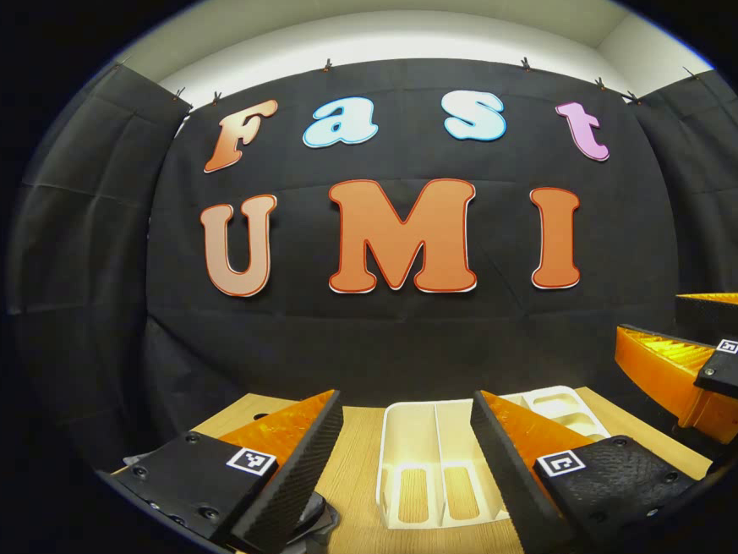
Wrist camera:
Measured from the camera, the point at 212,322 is 69.1 cm away.
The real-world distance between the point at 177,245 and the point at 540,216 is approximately 98.3 cm.
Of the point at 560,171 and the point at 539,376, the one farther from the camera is the point at 539,376.
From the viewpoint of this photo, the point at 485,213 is 50.2 cm away.
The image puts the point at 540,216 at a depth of 47.8 cm.
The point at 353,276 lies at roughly 55.8 cm from the camera.
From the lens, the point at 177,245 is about 68.4 cm away.
